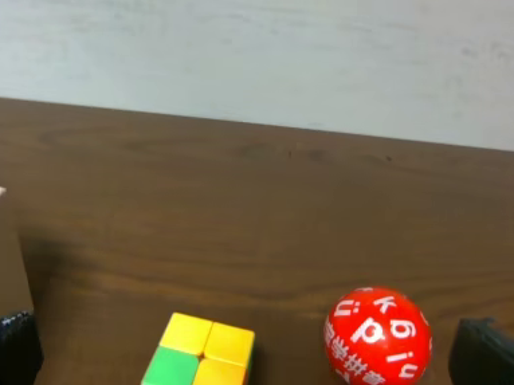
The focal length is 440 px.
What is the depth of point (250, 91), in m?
0.594
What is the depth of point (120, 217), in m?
0.404
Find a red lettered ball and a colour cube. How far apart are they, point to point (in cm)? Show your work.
Red lettered ball: at (379, 341), depth ≈ 24.1 cm
Colour cube: at (196, 377), depth ≈ 21.6 cm
Difference in the image plane ≈ 9.9 cm
Depth difference = 24.1 - 21.6 = 2.5 cm
Total distance = √(difference in the image plane² + depth difference²) = √(9.9² + 2.5²) = 10.2 cm
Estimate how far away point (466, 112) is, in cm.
59.4
